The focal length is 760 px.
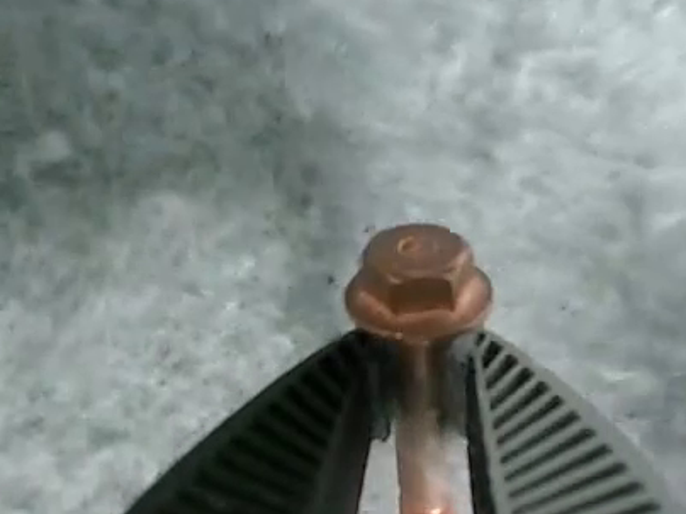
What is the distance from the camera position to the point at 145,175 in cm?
15.9

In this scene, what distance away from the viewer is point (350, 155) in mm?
169

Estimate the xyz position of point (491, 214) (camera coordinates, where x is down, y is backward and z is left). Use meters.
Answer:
(-0.010, -0.175, -0.034)

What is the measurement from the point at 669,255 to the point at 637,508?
0.12 m

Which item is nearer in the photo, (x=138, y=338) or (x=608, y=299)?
(x=138, y=338)

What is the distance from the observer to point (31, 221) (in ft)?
0.51

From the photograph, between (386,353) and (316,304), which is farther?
(316,304)

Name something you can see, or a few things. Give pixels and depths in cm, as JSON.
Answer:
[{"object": "copper bolt", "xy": [418, 289], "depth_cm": 10.9}]

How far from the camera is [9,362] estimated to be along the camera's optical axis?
0.15m

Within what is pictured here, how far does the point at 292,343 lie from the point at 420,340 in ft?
0.18

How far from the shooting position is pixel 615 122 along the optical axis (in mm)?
184

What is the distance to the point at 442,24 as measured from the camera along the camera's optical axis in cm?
17.5

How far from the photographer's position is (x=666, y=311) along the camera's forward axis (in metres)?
0.18

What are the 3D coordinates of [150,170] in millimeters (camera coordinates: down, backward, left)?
(-18, -159, 39)

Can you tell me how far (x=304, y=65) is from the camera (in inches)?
6.58

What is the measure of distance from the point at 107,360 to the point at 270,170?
0.05 metres

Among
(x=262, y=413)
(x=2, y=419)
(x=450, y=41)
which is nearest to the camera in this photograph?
(x=262, y=413)
